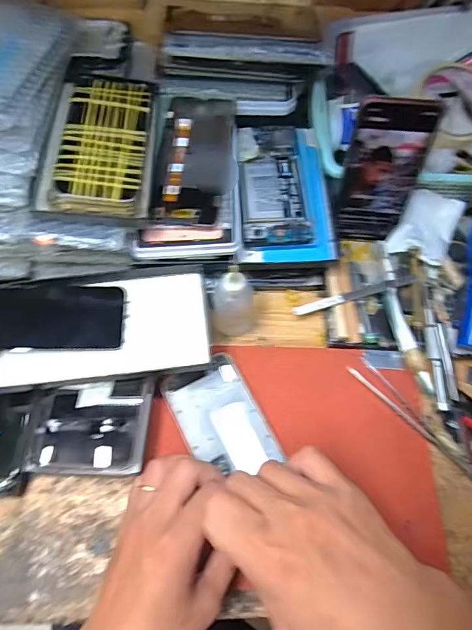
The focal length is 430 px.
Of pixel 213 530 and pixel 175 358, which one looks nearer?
pixel 213 530

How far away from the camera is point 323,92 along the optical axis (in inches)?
18.58

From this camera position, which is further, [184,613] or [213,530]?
[184,613]

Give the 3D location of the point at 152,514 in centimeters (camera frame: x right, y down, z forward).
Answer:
(-5.9, 14.1, 30.3)

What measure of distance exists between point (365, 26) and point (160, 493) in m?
0.505

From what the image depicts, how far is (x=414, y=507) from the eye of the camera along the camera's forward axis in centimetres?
35.8

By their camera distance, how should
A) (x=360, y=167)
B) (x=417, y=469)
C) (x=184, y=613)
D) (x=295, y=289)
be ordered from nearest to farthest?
1. (x=184, y=613)
2. (x=417, y=469)
3. (x=360, y=167)
4. (x=295, y=289)

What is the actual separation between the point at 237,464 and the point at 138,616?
131 millimetres

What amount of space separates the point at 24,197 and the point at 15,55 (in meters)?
0.121

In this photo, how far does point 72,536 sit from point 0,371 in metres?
0.151

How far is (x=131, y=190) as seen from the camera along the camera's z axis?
37.7cm

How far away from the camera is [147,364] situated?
14.91 inches

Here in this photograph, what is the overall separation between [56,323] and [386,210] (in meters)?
0.343

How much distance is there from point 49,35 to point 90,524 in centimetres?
42.9

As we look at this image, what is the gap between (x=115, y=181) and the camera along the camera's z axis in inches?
14.82

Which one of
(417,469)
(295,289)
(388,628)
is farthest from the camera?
(295,289)

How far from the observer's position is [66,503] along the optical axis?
364mm

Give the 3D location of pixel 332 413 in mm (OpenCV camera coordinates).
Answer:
(89, 91, 396)

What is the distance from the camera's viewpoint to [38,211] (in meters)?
0.361

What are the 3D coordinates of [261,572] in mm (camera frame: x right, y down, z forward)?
(13, 136, 226)

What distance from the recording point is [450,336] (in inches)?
16.67

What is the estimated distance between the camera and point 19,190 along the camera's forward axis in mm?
357

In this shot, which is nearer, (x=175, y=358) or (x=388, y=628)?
(x=388, y=628)
